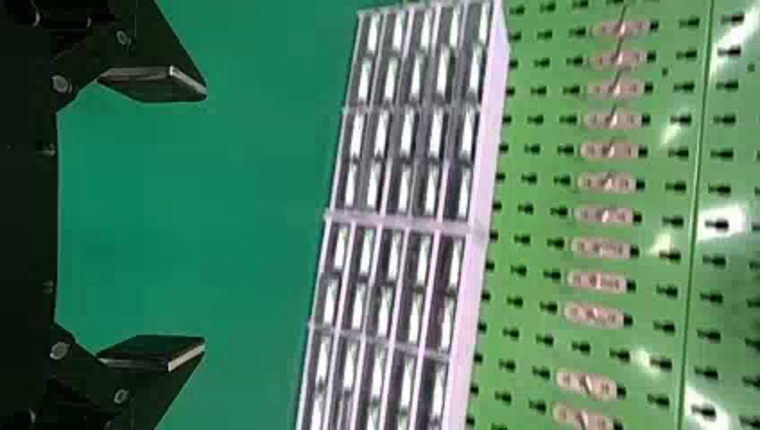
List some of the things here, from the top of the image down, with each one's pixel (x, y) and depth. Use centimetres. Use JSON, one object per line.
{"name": "shiny metal part", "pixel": [445, 60], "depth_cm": 52.8}
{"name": "shiny metal part", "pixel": [366, 68], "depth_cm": 58.7}
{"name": "shiny metal part", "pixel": [436, 142], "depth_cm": 52.1}
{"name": "shiny metal part", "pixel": [375, 171], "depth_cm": 55.9}
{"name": "shiny metal part", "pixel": [466, 181], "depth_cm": 51.0}
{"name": "shiny metal part", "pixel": [332, 287], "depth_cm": 56.2}
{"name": "green perforated metal panel", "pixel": [585, 301], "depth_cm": 57.5}
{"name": "green perforated metal panel", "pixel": [723, 348], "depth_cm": 50.5}

